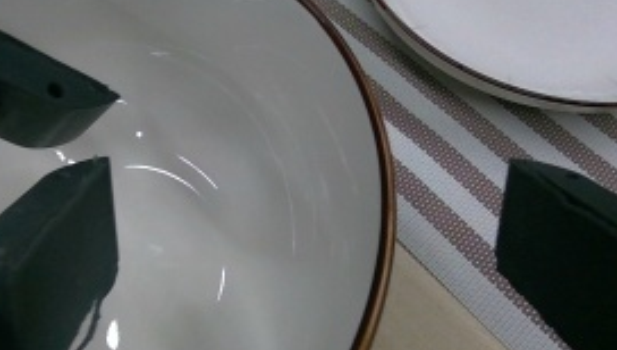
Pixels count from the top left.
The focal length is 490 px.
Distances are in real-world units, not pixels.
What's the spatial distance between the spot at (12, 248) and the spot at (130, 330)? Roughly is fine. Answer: 13 centimeters
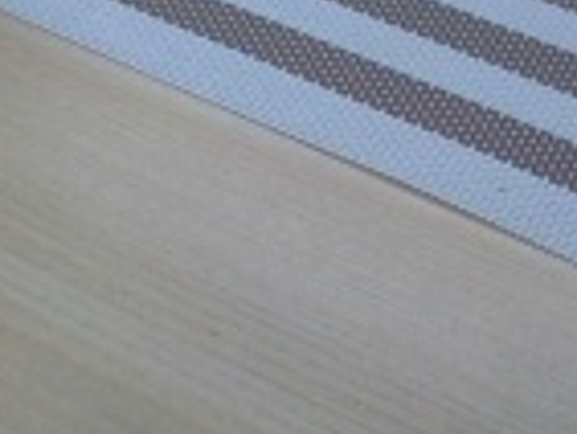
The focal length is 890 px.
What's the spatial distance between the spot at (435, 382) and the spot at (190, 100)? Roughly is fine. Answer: 8 centimeters
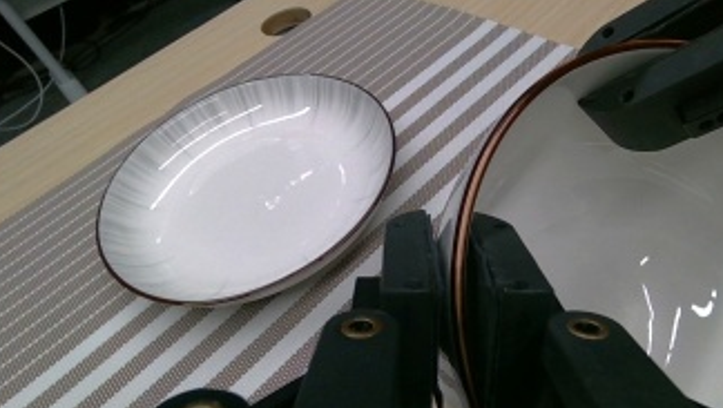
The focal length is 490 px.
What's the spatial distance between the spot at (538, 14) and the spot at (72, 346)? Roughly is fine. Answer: 40 centimeters
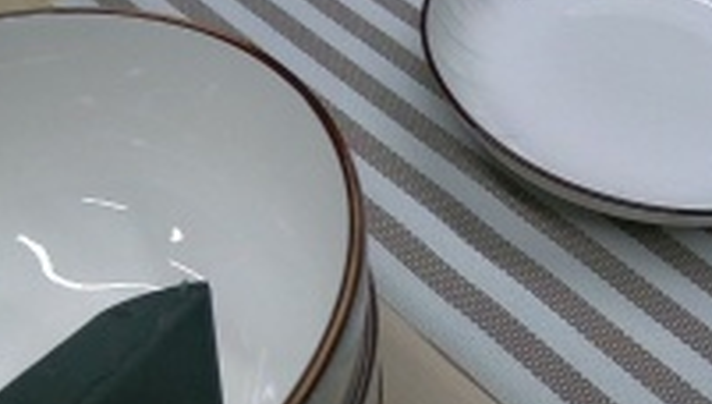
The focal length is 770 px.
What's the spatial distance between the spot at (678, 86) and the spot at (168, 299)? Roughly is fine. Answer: 28 centimeters
